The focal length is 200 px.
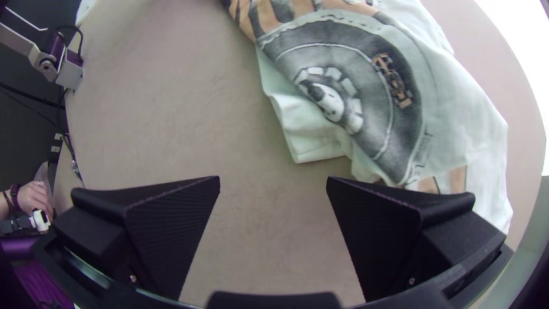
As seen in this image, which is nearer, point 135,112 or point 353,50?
point 353,50

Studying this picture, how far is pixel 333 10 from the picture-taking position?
0.127 metres

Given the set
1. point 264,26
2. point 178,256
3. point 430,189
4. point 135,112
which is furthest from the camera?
point 135,112

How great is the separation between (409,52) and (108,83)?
37.2 centimetres

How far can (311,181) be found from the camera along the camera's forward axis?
16.3cm

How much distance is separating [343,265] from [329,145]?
0.389 ft

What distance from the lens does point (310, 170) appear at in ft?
0.541

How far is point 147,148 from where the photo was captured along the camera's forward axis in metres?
0.192

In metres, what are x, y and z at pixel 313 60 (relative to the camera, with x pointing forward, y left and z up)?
(0.135, -0.028, 0.051)

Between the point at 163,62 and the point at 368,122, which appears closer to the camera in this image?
the point at 368,122

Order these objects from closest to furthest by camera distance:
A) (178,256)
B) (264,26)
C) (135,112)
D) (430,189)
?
(178,256), (430,189), (264,26), (135,112)

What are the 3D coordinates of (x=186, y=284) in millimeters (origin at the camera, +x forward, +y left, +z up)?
(162, 105, -182)

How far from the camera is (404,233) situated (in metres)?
0.046

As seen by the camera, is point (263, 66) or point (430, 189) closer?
point (430, 189)

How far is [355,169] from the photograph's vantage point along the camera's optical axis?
148mm

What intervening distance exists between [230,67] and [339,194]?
158 mm

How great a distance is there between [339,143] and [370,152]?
0.118 feet

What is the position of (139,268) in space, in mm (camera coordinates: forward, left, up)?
(39, 43, -44)

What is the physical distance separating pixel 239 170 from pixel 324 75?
0.357 ft

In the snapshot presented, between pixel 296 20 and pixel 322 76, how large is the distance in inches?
2.15

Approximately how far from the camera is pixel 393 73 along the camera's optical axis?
0.108 metres

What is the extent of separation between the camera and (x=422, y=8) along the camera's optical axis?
13.5cm

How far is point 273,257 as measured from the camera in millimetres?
157
